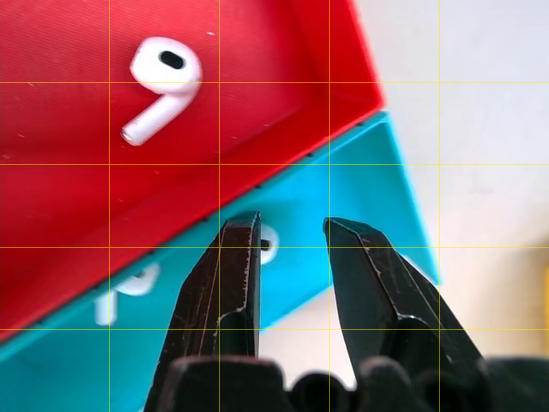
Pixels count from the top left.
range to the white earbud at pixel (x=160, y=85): 9.2 cm
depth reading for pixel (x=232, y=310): 6.1 cm
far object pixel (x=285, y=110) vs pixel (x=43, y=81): Pixel (x=285, y=110)
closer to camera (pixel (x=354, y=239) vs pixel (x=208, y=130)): Pixel (x=354, y=239)
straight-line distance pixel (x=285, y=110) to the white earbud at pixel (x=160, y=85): 4.3 cm
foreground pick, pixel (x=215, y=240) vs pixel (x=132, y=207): Pixel (x=215, y=240)
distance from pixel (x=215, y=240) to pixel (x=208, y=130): 4.7 cm
